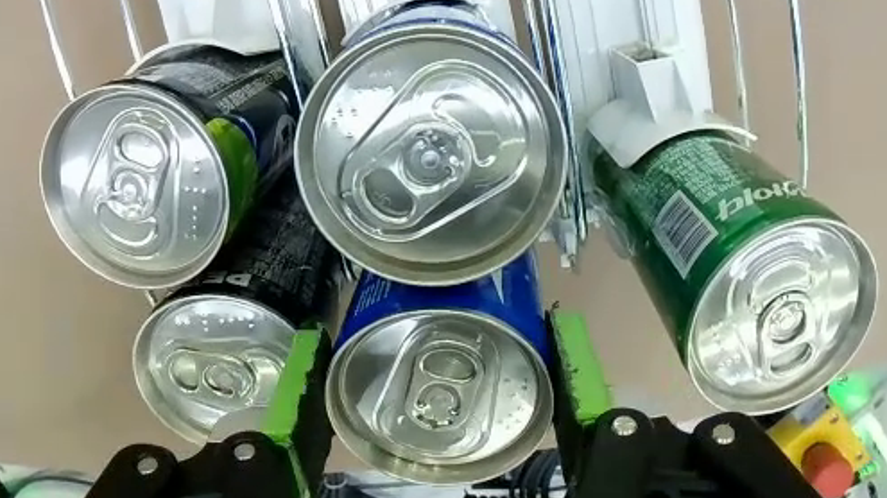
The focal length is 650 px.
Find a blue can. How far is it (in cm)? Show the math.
Position in the image: (438, 389)
Edge pixels: (326, 389), (547, 362)
Size in the image = sqrt((547 - 326)^2 + (389 - 362)^2) = 223 px
Physical size ≈ 4.7 cm
Depth = focal length * physical size / size in the image = 650 * 4.7 / 223 = 13.7 cm
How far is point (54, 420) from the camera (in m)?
0.344
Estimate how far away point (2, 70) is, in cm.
27.1
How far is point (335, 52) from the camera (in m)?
0.251
